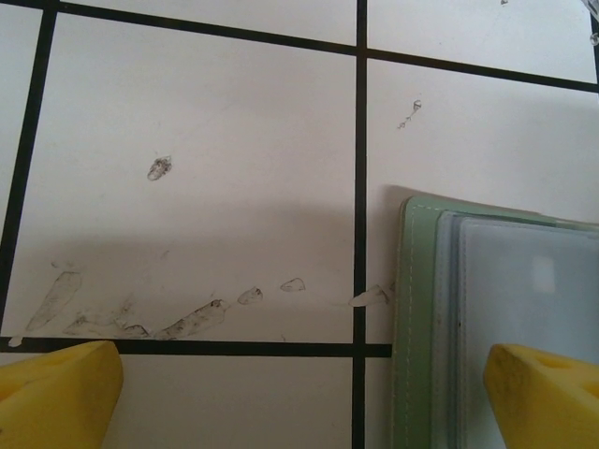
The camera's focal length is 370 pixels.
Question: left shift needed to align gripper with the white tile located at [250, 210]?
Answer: Yes

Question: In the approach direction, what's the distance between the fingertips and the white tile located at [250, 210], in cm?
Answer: 3.4 centimetres

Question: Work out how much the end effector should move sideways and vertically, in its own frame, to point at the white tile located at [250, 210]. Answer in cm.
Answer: 1.6 centimetres to the left, 2.7 centimetres up

